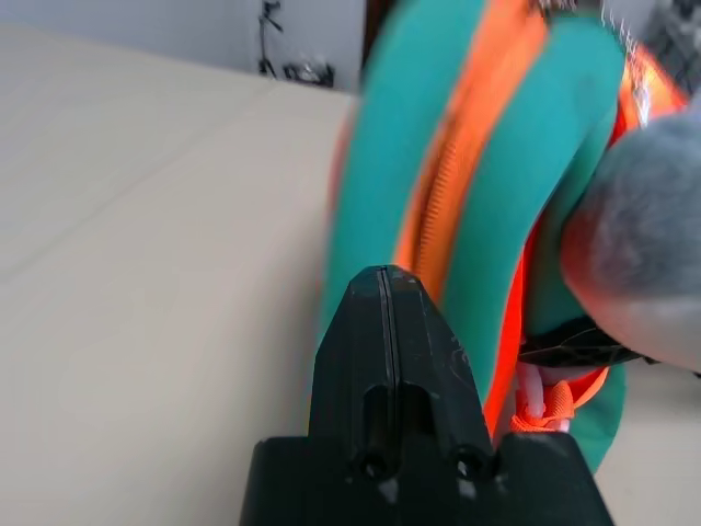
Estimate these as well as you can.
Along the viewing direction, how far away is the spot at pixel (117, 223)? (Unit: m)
Around 0.409 m.
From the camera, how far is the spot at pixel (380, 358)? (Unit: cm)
8.2 cm from the camera.
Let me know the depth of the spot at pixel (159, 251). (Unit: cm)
Estimated at 38.5 cm.
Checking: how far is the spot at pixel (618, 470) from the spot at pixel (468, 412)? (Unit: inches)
About 11.1 in.
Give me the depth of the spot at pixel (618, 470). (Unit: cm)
About 27.9 cm.
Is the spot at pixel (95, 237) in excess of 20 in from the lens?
No
